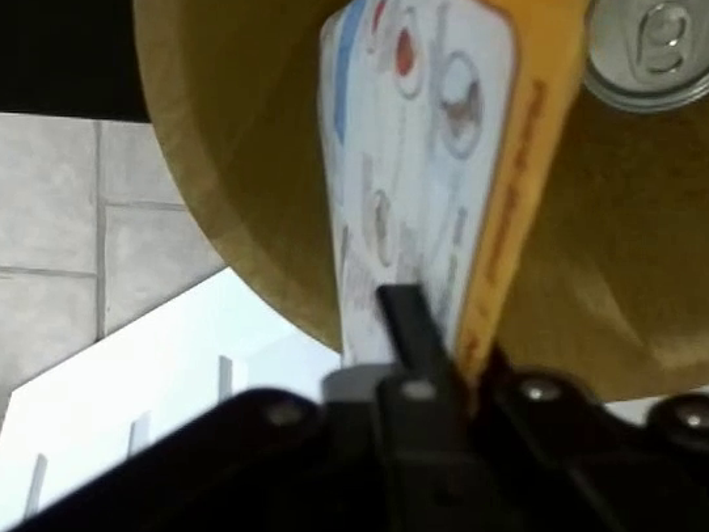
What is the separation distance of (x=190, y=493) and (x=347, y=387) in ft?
0.137

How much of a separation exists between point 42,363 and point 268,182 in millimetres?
1266

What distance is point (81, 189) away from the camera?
1309 mm

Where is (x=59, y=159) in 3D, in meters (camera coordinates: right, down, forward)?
(-0.405, -0.147, 1.282)

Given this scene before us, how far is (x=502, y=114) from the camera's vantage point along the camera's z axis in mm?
133

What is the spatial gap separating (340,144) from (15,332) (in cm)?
135.0

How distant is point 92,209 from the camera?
1330 mm

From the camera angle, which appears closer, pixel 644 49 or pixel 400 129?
pixel 400 129

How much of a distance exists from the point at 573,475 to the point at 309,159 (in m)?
0.247

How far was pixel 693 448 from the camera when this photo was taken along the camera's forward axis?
12.1cm

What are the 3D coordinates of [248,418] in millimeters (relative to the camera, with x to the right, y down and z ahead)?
(-13, 19, 118)

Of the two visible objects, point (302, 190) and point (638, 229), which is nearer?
point (302, 190)

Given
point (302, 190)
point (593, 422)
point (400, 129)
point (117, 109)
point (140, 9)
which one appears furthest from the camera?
point (117, 109)

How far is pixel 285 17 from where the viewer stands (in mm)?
335

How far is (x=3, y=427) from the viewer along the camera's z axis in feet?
5.142

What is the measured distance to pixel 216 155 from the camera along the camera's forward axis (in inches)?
11.76

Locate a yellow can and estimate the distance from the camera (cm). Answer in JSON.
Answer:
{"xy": [671, 22], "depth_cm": 28.5}

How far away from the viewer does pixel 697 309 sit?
0.364 metres
